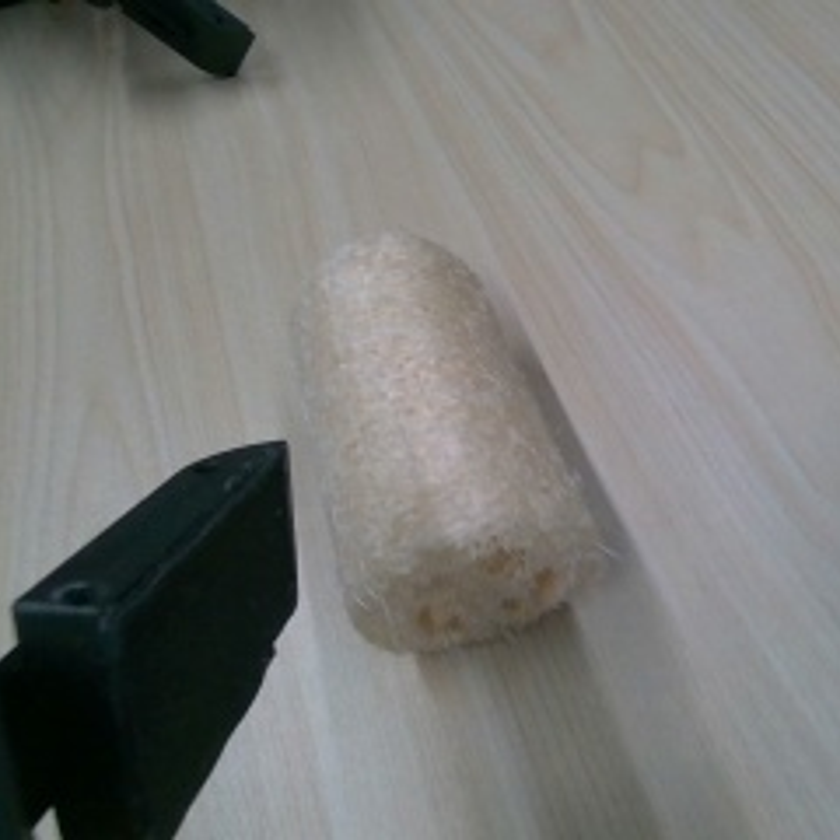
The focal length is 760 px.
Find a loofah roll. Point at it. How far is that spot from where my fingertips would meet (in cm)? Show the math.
Where the fingertips would meet: pixel (597, 464), depth ≈ 11.2 cm
Loofah roll: pixel (470, 551), depth ≈ 12.4 cm
Forward = object depth - fingertip depth = 12.4 - 11.2 = 1.2 cm
Right of the fingertips ≈ -2.0 cm
Down from the fingertips ≈ 1.5 cm
Straight-line distance = sqrt(forward^2 + right^2 + down^2) = sqrt(1.2^2 + (-2.0)^2 + 1.5^2) = 2.8 cm
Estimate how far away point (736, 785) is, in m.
0.144
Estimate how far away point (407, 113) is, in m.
0.264
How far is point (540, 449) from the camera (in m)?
0.140
